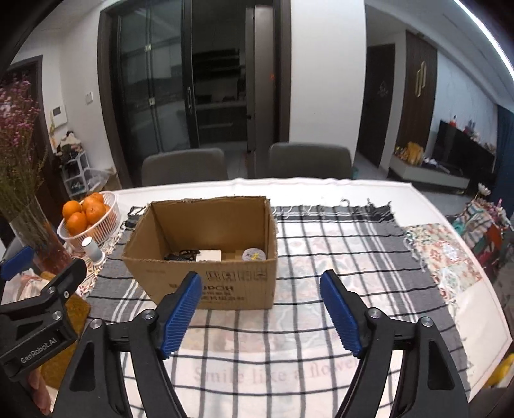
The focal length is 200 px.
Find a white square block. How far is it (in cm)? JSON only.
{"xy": [210, 254], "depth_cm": 40.6}
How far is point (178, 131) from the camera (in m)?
1.44
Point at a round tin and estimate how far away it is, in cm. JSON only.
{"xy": [254, 254], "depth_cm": 40.5}
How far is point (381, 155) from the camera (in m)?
2.57
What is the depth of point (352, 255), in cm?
43.6
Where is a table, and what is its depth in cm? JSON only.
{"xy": [321, 186], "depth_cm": 69.3}
